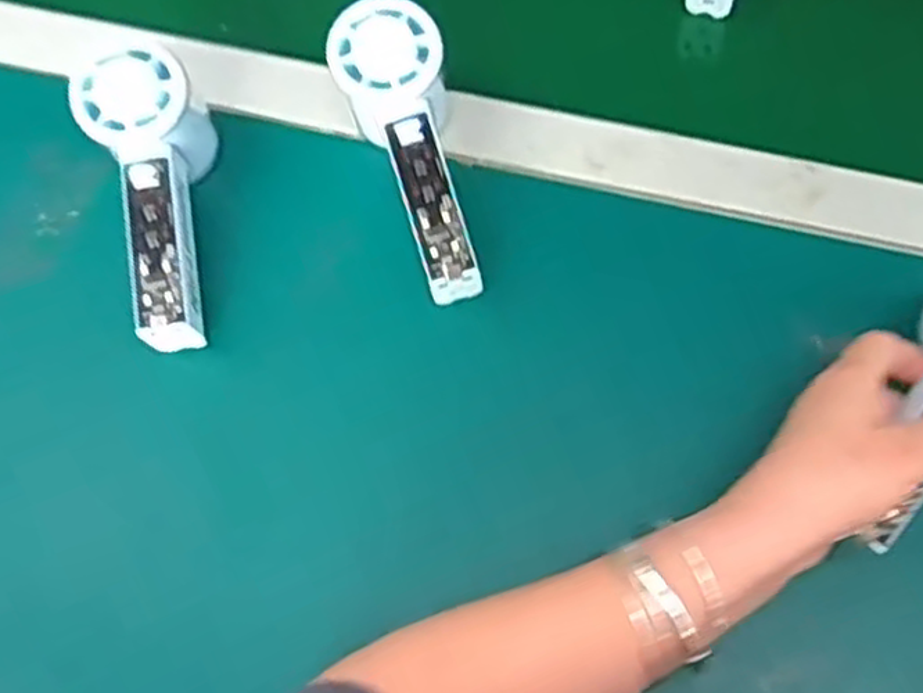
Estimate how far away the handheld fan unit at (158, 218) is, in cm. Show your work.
Edges: (117, 48), (203, 348)
Actual size ~ 16.5 cm
Size in the image = sqrt((203 - 117)**2 + (348 - 48)**2) = 312 px
Focal length ~ 900 px
Depth = focal length * actual size / size in the image = 900 * 16.5 / 312 = 47.6 cm
